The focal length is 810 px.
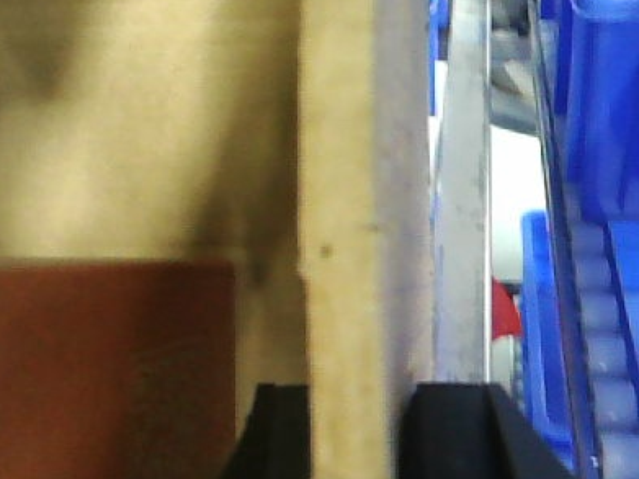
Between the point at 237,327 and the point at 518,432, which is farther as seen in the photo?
the point at 237,327

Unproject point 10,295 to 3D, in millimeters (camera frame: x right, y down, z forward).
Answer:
(-62, 11, 170)

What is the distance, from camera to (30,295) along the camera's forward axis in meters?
0.176

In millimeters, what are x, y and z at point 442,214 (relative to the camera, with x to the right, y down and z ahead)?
(89, -18, 579)

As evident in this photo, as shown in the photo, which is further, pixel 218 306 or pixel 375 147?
pixel 218 306

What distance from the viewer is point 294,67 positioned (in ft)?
0.911

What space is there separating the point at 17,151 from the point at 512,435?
23.7 centimetres

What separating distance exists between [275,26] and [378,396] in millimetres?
219

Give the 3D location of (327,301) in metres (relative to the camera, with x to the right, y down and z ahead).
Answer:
(0.001, 0.005, 0.071)

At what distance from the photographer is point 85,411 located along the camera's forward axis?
0.665 feet

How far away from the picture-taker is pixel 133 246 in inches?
10.86

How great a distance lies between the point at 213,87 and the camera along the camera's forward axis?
276 mm

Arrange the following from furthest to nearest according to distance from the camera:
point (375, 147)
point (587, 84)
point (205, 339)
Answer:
point (587, 84) > point (205, 339) > point (375, 147)

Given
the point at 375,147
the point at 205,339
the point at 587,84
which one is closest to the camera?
the point at 375,147

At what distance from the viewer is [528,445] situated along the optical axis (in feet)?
0.306

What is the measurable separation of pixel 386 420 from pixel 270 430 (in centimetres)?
2.6

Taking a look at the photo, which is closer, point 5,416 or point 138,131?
point 5,416

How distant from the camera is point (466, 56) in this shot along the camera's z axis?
717 millimetres

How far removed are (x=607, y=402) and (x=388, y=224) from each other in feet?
1.446

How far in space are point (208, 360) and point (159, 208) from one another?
5.7 centimetres

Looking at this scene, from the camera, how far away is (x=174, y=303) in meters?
0.234

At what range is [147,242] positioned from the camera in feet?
0.902

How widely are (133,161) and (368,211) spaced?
219mm
